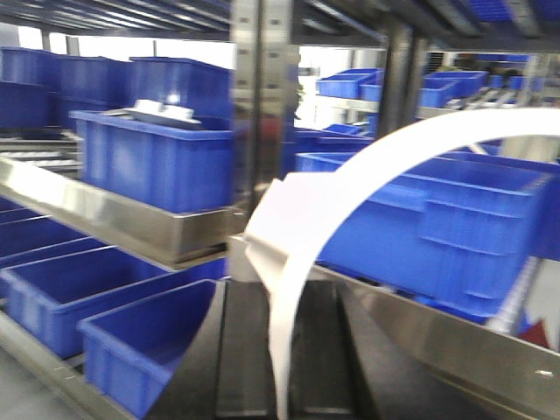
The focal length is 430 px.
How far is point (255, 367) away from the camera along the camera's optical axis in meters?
0.079

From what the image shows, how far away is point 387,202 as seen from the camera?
0.595 meters

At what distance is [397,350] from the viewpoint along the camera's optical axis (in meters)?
0.083

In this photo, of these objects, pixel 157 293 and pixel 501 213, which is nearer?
pixel 501 213

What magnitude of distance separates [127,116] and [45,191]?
0.889 ft

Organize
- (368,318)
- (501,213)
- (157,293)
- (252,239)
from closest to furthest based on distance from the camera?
1. (368,318)
2. (252,239)
3. (501,213)
4. (157,293)

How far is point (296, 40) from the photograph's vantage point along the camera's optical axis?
70.1cm

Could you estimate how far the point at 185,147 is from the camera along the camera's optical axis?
771 mm

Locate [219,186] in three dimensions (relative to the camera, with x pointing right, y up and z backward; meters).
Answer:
(-0.115, 0.021, -0.837)

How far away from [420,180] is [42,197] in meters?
0.847

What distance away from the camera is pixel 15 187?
1052 millimetres

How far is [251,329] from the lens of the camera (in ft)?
0.289

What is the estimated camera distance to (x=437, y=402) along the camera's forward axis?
0.067m

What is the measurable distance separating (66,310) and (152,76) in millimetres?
639

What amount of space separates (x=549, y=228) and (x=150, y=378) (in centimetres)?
85.7

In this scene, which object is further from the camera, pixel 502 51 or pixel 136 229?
pixel 502 51

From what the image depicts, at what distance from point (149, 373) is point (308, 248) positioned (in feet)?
3.089

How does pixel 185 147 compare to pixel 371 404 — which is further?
pixel 185 147

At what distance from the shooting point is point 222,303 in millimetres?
99

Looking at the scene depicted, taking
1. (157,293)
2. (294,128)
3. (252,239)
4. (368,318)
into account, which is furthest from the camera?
(157,293)

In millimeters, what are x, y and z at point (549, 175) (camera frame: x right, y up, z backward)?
(497, 41, -802)

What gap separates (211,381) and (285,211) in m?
0.051

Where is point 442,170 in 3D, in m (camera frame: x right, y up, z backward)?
(0.318, 0.053, -0.847)
